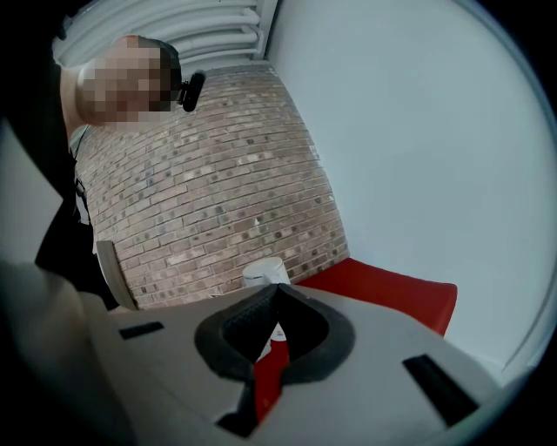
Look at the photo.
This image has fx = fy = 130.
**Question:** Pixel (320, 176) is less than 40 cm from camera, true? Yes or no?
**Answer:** No.

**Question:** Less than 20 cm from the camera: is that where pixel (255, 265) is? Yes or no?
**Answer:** No.

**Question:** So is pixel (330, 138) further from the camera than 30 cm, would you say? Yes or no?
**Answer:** Yes.

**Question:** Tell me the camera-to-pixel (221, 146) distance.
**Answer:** Close to 66.5 cm.

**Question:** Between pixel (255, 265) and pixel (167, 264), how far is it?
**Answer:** Straight line: 55.0 cm.

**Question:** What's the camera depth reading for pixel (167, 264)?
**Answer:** Its depth is about 56.5 cm.

